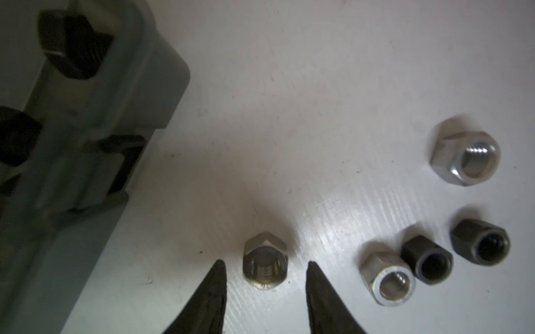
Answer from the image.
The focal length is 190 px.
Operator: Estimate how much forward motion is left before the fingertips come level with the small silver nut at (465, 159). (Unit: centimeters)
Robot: 2.6 centimeters
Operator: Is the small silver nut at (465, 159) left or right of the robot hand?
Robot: right
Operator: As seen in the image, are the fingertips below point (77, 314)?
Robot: no
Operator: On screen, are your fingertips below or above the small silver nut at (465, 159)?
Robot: below
